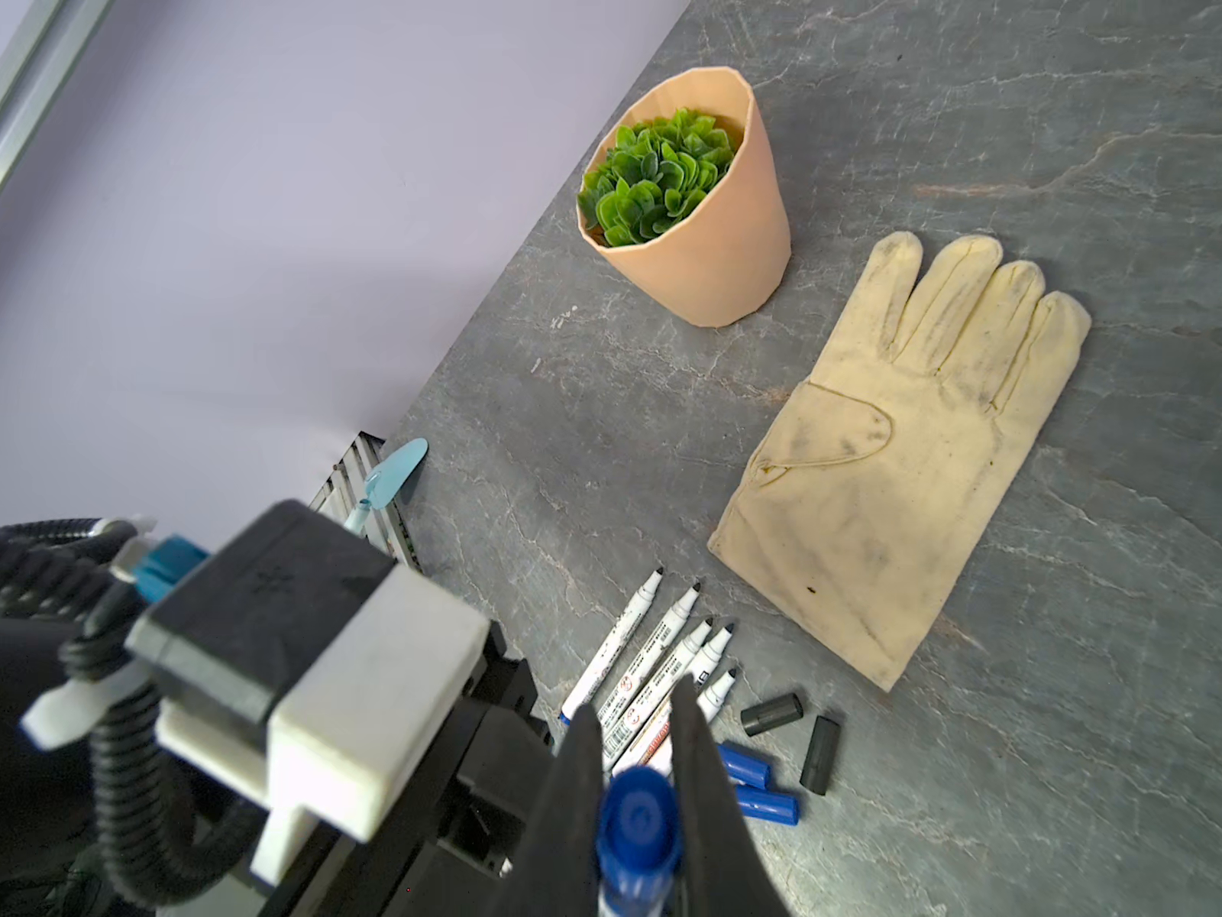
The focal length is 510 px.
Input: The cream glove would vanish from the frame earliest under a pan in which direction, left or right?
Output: left
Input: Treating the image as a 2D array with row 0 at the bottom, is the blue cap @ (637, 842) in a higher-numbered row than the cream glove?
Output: no
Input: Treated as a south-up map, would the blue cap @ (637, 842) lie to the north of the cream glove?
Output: yes
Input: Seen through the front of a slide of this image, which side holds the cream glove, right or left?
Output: right
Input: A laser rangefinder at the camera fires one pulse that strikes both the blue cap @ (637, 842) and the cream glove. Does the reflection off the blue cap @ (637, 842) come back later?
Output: no
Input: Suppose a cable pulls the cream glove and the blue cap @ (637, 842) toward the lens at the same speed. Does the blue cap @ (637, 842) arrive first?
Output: yes
